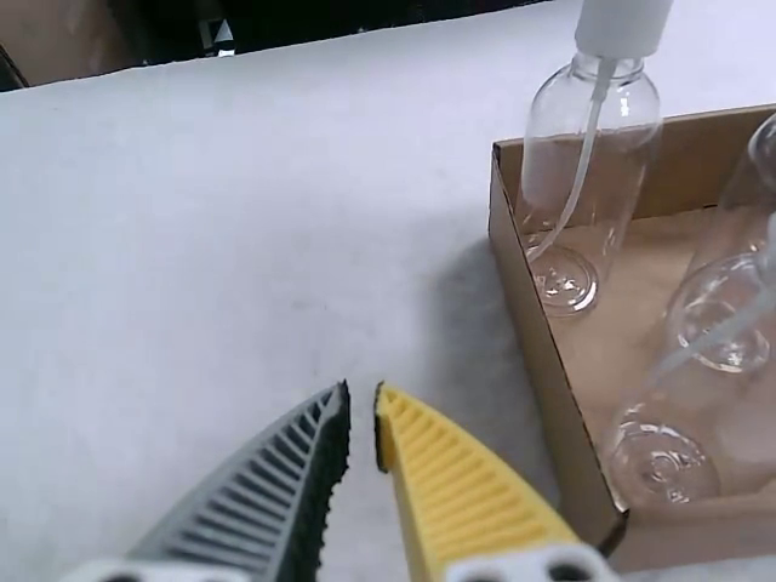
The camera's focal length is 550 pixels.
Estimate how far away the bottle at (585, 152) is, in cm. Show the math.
Actual span ≈ 4.0 cm
Opposite edges: (525, 139), (647, 166)
Span in the image = √((647 − 525)² + (166 − 139)²) = 125 px
Depth = focal length × actual span ÷ span in the image = 550 × 4.0 ÷ 125 = 17.6 cm
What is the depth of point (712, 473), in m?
0.179
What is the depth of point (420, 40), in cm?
37.4
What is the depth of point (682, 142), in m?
0.223
